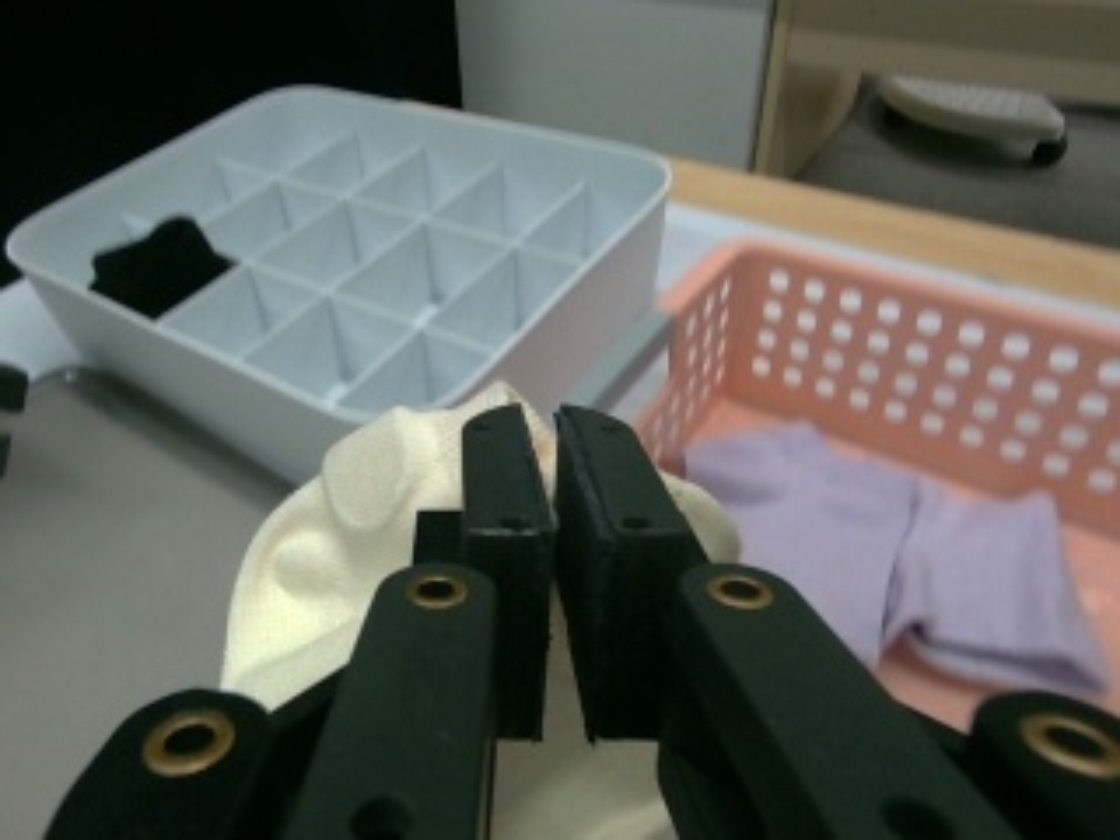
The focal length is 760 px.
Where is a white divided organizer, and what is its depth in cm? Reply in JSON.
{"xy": [435, 236], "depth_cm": 42.6}
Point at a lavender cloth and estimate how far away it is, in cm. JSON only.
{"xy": [925, 568], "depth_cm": 27.3}
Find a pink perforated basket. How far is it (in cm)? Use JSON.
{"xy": [1013, 393], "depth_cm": 28.9}
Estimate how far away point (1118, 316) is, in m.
0.385
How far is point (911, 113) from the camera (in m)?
1.688
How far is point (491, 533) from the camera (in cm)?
7.7
